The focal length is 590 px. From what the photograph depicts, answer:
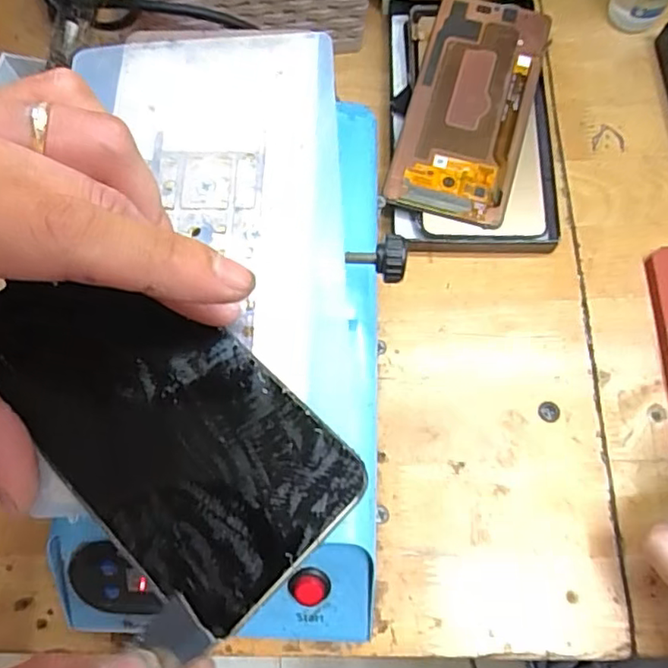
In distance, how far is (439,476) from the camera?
31.7 centimetres

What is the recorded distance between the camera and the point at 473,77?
0.371 meters

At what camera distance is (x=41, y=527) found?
310 mm

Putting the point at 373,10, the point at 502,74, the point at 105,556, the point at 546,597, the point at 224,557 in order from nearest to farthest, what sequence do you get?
the point at 224,557, the point at 105,556, the point at 546,597, the point at 502,74, the point at 373,10

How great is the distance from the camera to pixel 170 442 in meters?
0.185

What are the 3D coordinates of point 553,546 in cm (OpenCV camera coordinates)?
(11.1, 10.7, 30.2)

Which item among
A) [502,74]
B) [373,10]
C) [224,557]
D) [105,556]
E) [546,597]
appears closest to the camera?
[224,557]

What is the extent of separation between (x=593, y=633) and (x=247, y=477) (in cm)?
21.2

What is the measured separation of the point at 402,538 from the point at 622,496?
0.379ft

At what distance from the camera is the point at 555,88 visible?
1.257 ft

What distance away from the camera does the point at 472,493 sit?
314 millimetres

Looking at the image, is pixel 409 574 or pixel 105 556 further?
pixel 409 574

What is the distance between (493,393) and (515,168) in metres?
0.135

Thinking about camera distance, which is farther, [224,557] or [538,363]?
[538,363]

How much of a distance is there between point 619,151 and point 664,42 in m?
0.080

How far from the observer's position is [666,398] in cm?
32.4

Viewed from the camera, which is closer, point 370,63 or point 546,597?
point 546,597

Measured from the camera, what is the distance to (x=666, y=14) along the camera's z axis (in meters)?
0.384

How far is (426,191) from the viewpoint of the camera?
354 millimetres

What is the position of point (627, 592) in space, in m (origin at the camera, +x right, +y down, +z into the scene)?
(0.144, 0.128, 0.296)

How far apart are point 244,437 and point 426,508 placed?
159mm

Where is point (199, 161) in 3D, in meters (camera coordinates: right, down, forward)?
(-0.051, -0.066, 0.226)

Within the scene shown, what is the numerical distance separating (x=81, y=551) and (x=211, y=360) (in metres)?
0.114
